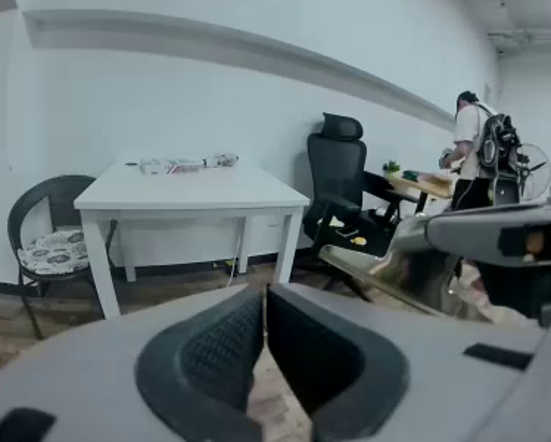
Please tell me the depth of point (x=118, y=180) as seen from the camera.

Roughly 73.2 cm from the viewpoint.

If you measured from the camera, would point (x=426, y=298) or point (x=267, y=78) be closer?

Point (x=426, y=298).

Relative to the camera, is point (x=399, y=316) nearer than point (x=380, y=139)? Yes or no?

Yes

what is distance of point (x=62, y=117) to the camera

75.3 cm from the camera.

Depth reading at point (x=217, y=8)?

Roughly 72.8 cm.

